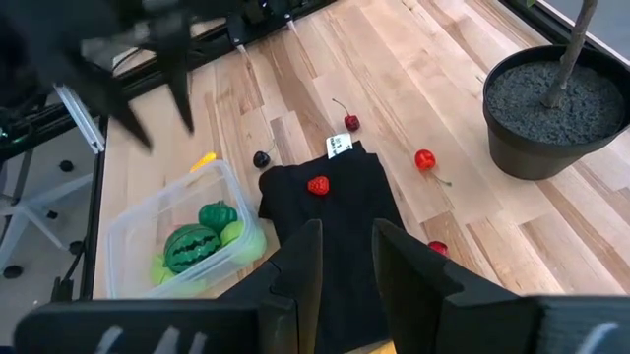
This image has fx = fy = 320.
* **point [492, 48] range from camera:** 46cm.
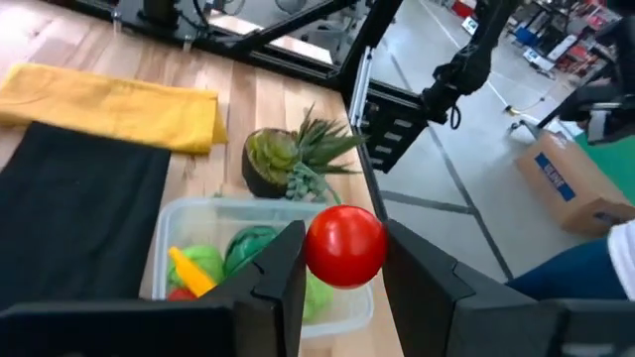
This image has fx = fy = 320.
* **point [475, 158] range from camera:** 279cm.
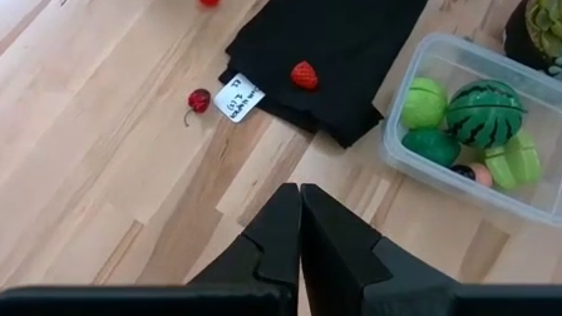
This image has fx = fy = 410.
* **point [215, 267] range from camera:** 6cm.
